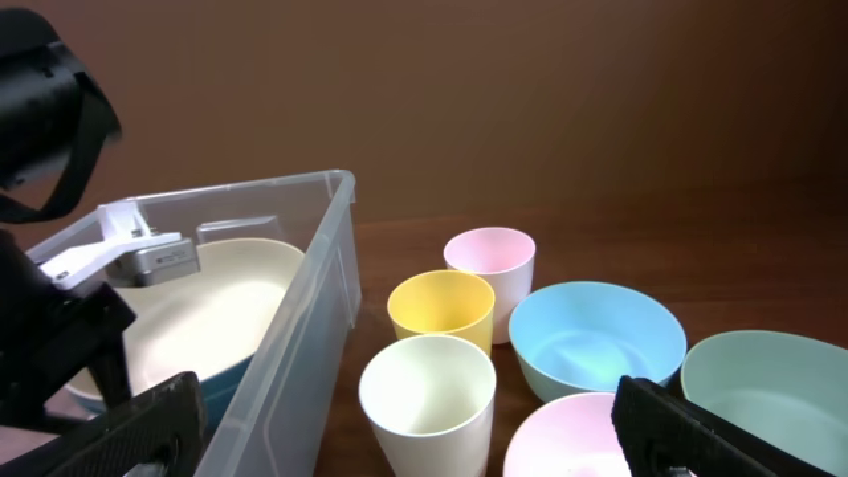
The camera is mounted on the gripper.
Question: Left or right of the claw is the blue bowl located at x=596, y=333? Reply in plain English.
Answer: To bring the tool in line with the blue bowl located at x=596, y=333, nudge it right.

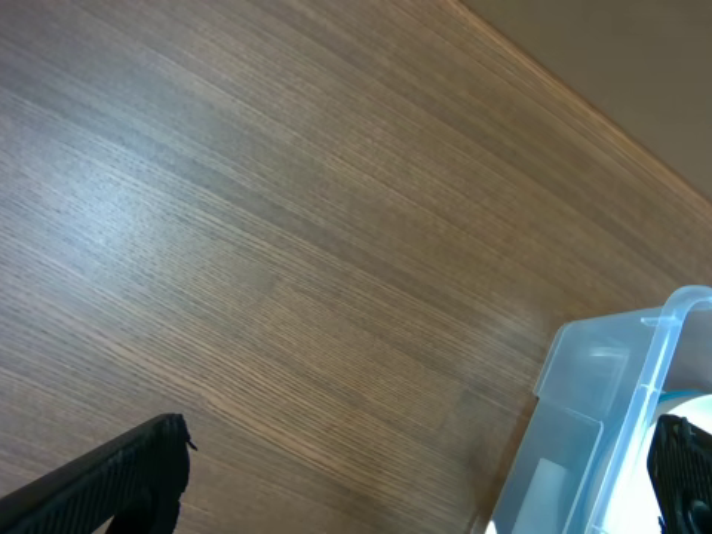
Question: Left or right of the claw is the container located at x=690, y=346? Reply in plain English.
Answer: To bring the tool in line with the container located at x=690, y=346, nudge it right.

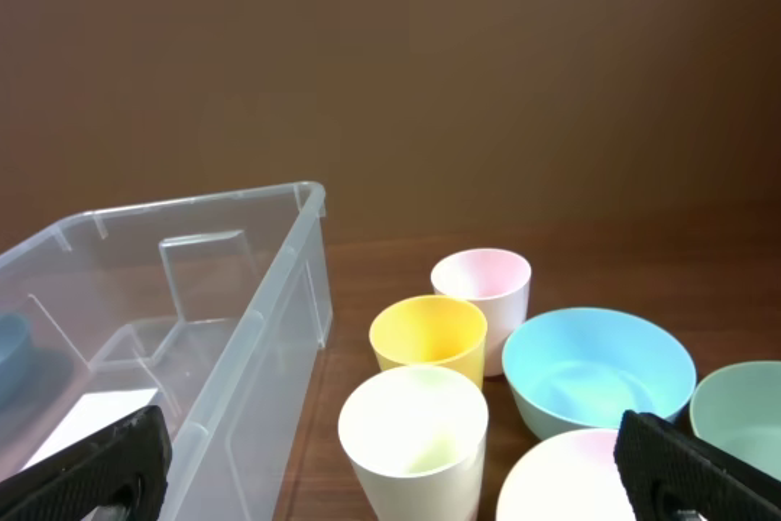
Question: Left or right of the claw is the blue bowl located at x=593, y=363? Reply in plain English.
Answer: To bring the tool in line with the blue bowl located at x=593, y=363, nudge it right.

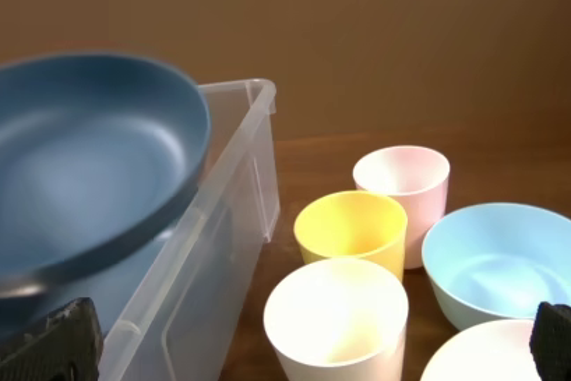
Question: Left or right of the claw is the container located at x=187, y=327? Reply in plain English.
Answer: To bring the tool in line with the container located at x=187, y=327, nudge it left.

